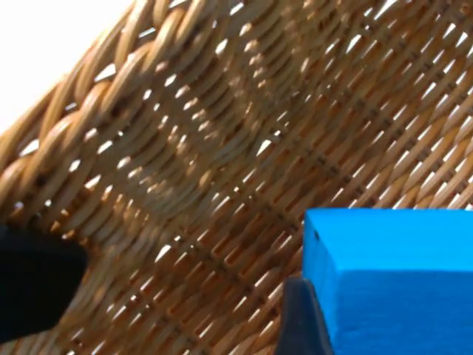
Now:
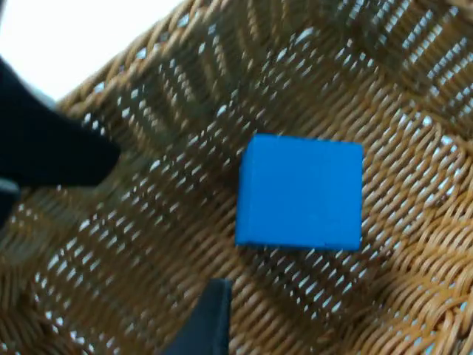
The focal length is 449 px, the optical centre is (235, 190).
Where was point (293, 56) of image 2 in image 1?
[373, 48]
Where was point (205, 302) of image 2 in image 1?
on the gripper
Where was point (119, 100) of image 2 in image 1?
[75, 166]
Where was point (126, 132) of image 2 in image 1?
[100, 214]
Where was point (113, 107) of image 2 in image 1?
[63, 179]
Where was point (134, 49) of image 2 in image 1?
[94, 68]
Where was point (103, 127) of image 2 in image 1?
[48, 220]
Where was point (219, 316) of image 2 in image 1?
on the gripper
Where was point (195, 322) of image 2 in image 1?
on the gripper
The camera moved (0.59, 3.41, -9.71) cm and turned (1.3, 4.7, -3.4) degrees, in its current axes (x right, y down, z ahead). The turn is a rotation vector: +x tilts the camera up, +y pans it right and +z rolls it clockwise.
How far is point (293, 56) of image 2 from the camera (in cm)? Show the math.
Match in image 1: (373, 48)
Lens distortion: small
Without the rotation = (373, 48) rotated by (-1.3, -4.7, 3.4) degrees = (340, 69)
Parallax in x = 340 - 293 = 47 px
Pixels from centre = 340 - 235 = 105 px
Depth = (focal length * move right - pixels from centre * move ahead) / parallax = (449 * 0.59 - 105 * (-9.71)) / 47 = (264.91 - (-1019.55)) / 47 = 1284.46 / 47 = 27.3 cm
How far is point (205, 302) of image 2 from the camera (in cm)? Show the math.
Match in image 1: it moves with the camera, so can't triangulate
Estimated depth ≈ 10.0 cm
